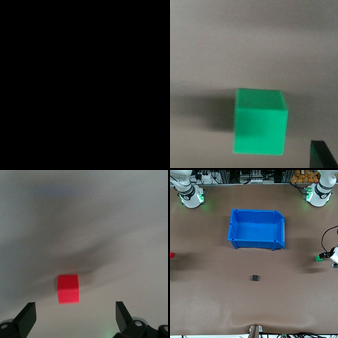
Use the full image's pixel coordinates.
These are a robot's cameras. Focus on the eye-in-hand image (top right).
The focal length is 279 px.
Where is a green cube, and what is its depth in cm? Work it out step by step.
Position in the image: (260, 121)
Edges: (234, 120), (287, 123)
Size in pixels = sqrt((287 - 234)^2 + (123 - 120)^2) = 53 px
Actual size ≈ 3.3 cm
Distance = focal length * actual size / size in pixels = 279 * 3.3 / 53 = 17.4 cm
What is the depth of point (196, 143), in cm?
22.4
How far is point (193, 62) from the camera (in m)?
0.210
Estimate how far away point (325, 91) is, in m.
0.215
